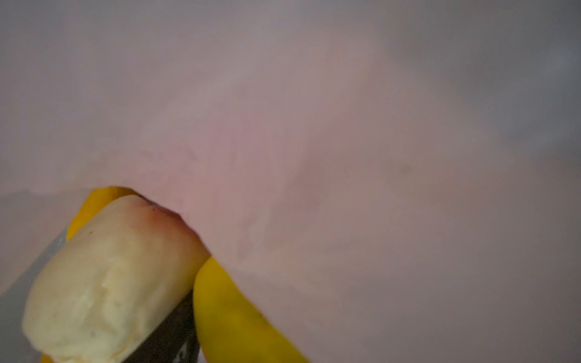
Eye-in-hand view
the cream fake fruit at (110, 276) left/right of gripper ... left
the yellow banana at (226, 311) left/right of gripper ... left
